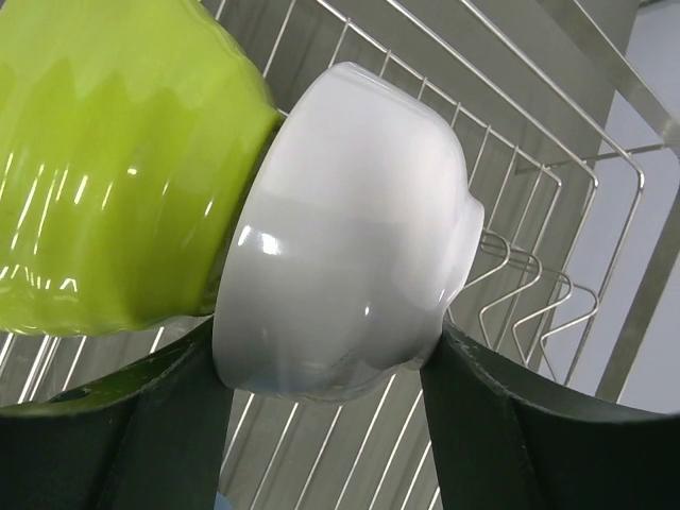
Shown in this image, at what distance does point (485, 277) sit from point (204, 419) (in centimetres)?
27.3

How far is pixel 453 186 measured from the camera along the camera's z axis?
0.110m

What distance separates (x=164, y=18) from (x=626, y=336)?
0.292 meters

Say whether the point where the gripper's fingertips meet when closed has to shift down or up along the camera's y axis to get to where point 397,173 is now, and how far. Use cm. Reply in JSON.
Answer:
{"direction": "up", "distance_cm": 4.1}

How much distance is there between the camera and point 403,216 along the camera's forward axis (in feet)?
0.329

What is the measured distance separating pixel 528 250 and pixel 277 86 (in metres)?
0.241

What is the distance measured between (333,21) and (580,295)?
342mm

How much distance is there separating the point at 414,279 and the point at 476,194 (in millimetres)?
230

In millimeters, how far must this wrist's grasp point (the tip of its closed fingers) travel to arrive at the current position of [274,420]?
153

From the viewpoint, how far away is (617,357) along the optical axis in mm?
257

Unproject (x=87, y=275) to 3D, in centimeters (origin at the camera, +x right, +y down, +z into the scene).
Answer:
(-5.3, 0.4, 8.7)

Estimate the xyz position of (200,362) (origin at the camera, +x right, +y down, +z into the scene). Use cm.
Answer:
(-3.3, 2.5, 9.8)

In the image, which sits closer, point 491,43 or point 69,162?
point 69,162

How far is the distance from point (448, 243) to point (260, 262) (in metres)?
0.048

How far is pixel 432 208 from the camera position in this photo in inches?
4.09

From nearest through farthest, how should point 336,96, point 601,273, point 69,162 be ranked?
point 69,162, point 336,96, point 601,273

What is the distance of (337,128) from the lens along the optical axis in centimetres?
9.9

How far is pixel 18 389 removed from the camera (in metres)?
0.205

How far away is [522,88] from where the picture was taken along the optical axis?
1.036 feet

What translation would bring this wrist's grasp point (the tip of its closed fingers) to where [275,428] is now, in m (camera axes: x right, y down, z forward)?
(-0.038, 0.092, 0.123)

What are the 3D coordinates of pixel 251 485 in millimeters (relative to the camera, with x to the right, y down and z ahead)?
(-58, 150, 273)

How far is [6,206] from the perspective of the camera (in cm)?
7.7

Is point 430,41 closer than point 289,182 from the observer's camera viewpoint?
No

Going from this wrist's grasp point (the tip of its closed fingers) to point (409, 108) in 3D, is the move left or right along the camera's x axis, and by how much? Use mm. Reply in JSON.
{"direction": "right", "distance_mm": 22}

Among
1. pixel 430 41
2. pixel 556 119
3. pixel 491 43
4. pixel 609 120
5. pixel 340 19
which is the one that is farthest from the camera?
pixel 609 120

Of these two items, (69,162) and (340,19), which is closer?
(69,162)

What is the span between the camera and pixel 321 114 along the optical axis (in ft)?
0.324
